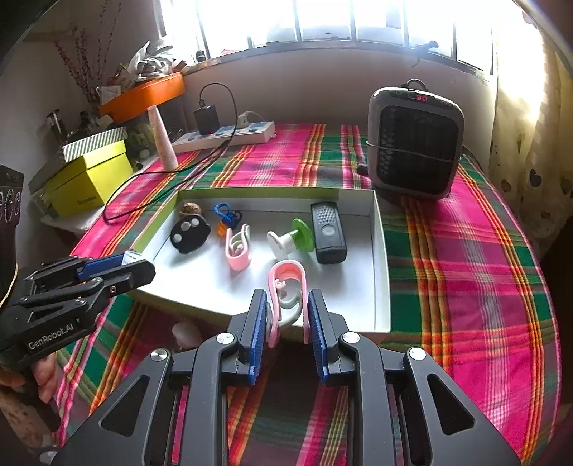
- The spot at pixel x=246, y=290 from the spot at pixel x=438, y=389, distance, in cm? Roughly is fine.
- 16cm
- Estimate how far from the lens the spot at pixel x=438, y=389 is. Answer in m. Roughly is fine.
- 0.05m
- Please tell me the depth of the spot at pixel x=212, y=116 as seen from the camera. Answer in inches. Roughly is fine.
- 17in
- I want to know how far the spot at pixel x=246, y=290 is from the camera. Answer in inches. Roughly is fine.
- 7in
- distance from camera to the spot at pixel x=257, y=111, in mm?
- 548mm
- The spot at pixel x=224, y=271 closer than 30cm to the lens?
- yes
